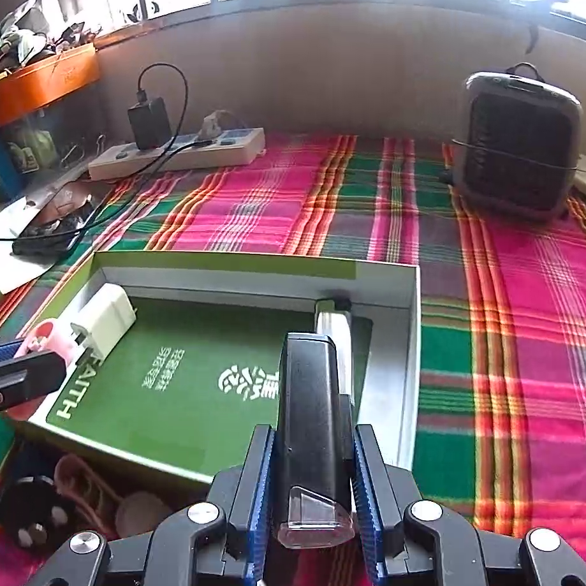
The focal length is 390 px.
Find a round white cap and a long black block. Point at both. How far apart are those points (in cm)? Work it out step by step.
Round white cap: at (143, 512), depth ~ 15.3 cm
Long black block: at (312, 414), depth ~ 11.2 cm
Gap across the image ~ 9.4 cm
Depth gap = 15.3 - 11.2 = 4.1 cm
Straight-line distance = sqrt(gap across the image**2 + depth gap**2) = sqrt(9.4**2 + 4.1**2) = 10.3 cm
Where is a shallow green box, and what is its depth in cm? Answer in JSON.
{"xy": [378, 278], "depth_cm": 23.5}
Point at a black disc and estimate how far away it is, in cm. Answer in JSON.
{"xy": [27, 503], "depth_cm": 14.5}
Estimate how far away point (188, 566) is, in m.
0.063
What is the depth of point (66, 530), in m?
0.154
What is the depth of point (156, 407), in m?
0.209
